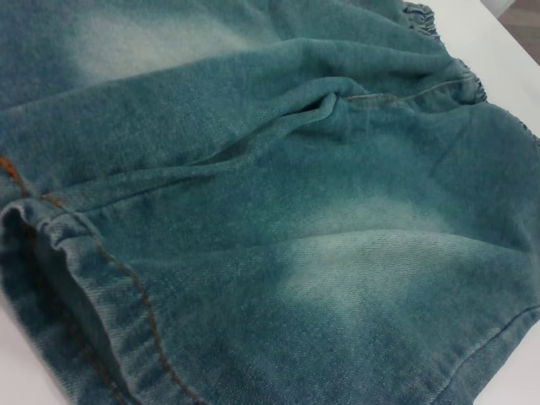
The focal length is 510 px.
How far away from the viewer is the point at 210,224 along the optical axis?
239 millimetres

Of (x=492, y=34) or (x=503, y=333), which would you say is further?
(x=492, y=34)

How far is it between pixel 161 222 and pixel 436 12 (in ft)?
1.828

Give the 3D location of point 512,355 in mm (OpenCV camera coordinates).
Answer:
(151, 92, 315)

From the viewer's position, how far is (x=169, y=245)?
0.217 m

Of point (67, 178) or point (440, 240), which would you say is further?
point (440, 240)

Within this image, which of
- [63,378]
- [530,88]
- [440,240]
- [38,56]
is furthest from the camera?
[530,88]

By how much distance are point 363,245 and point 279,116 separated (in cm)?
8.5

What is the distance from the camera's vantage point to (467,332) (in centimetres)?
29.8

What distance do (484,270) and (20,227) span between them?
0.268 meters

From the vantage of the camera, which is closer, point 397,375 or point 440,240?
point 397,375

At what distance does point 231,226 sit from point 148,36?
0.430 feet

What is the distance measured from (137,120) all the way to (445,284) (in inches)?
8.13

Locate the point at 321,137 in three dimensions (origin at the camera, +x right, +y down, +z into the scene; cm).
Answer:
(3.6, -4.2, 31.9)

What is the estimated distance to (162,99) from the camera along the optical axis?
0.747ft

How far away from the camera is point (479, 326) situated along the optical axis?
0.307 m

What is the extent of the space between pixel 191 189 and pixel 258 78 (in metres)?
0.086

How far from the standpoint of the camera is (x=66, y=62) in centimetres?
25.2

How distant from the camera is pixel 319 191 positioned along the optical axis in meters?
0.300

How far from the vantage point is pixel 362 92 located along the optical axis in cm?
36.4

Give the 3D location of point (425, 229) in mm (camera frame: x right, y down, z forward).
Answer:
(106, 16, 339)

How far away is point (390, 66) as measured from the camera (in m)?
0.397

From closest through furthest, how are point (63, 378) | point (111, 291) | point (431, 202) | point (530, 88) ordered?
point (111, 291), point (63, 378), point (431, 202), point (530, 88)
